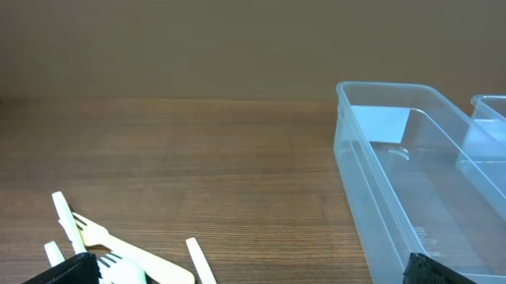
Left/right offset of the white fork at (127, 274) with respect to the end effector, in millimeters? No need to be exact. Just the number. Count left as positive. Answer: +105
distance from camera to the white fork at (127, 274), in millimeters? No need to be exact. Just the number. Answer: 267
in gripper frame, up/down to the white fork at (127, 274), in millimeters? No need to be exact. Just the number. Use signs: + is down. Answer: +135
